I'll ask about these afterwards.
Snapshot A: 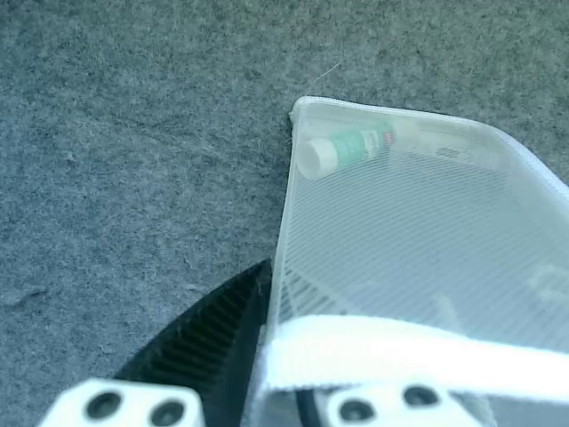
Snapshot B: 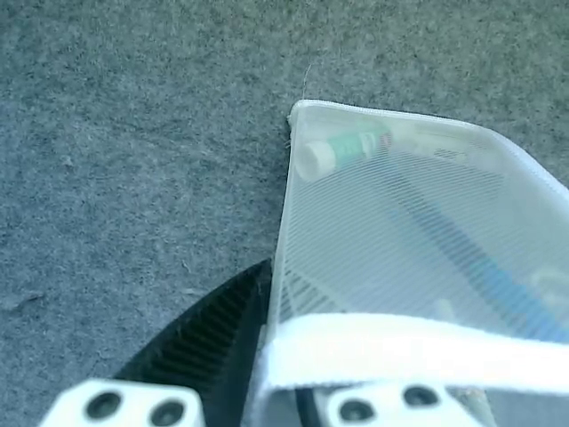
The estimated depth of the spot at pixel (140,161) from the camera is twenty-seven centimetres.
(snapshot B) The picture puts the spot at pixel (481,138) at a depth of twenty-six centimetres.
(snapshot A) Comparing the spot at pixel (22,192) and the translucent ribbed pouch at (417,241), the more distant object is the spot at pixel (22,192).
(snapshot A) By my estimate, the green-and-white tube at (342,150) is twenty-five centimetres from the camera.
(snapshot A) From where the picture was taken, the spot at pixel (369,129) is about twenty-five centimetres away.
